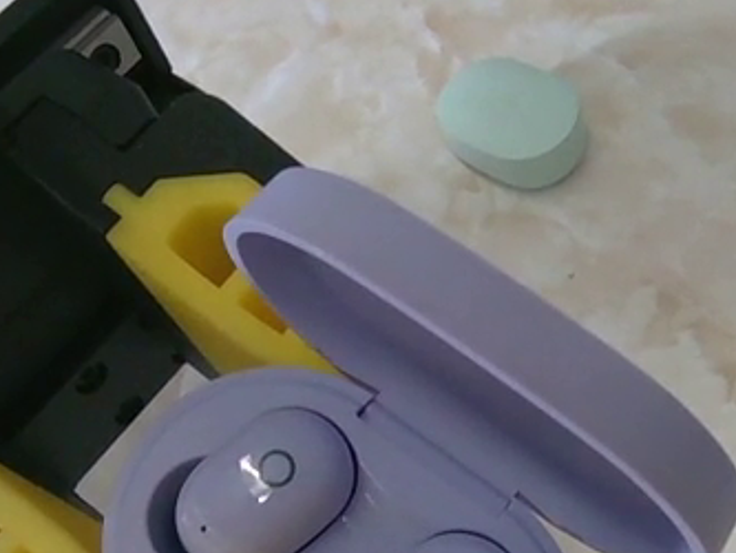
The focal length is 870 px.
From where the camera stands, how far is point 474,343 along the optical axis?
0.07 metres

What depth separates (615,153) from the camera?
0.33 meters

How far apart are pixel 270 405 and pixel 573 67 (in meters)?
0.29

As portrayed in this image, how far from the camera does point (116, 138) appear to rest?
12.3 cm

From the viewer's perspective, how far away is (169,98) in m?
0.15

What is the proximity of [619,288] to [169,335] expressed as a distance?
19.7 centimetres

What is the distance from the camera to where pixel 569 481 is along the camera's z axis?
99mm

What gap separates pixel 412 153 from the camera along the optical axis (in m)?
0.37

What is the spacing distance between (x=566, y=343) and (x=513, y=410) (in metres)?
0.03

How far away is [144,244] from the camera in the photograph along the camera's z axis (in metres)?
0.12

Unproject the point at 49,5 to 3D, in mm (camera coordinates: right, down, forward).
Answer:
(-47, -40, 138)

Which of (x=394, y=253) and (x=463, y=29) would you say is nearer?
(x=394, y=253)

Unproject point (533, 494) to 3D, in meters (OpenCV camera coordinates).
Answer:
(0.020, 0.026, 0.101)

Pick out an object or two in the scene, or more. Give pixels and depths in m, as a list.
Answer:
- lavender charging case (352, 538): 0.096 m

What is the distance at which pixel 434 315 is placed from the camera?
7.1 cm

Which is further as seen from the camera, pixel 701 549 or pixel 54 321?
pixel 54 321

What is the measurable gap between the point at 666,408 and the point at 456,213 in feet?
0.92

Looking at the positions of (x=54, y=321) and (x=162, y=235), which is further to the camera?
(x=54, y=321)
